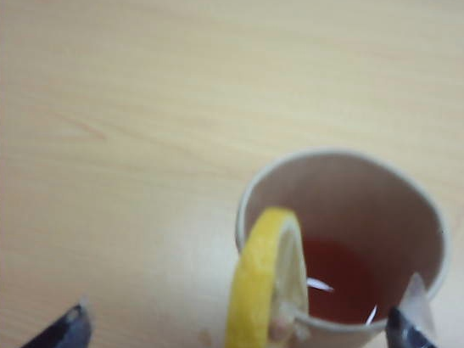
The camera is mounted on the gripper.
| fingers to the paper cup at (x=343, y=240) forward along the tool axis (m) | 0.084 |
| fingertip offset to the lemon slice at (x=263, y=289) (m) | 0.007 right, 0.010 up, 0.001 forward |
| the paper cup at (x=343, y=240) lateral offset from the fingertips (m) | 0.043 right |
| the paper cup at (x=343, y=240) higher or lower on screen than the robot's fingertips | higher |
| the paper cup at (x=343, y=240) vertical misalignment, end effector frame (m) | 0.044 down |
